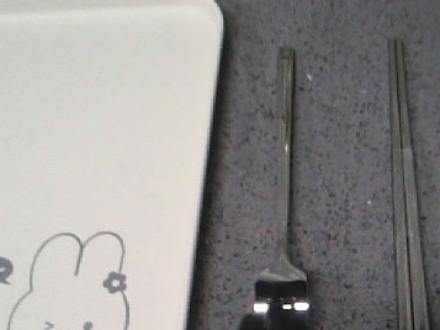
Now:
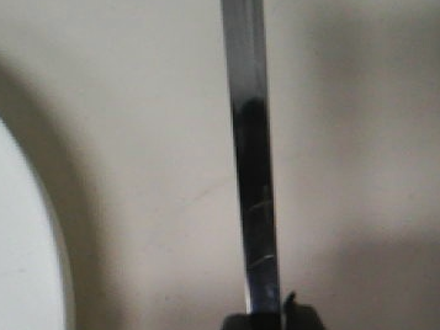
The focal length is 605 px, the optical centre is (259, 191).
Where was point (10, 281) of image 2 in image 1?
out of view
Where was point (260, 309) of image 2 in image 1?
on the gripper
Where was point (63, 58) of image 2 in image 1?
out of view
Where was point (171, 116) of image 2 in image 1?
out of view
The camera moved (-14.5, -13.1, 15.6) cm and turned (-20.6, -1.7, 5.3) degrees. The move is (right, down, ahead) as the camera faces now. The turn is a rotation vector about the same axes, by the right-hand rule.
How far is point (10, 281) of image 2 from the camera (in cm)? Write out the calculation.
Match in image 1: out of view, so can't triangulate
Depth ≈ 17.5 cm
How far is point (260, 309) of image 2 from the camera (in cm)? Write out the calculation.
Match in image 1: it moves with the camera, so can't triangulate
Depth ≈ 10.9 cm
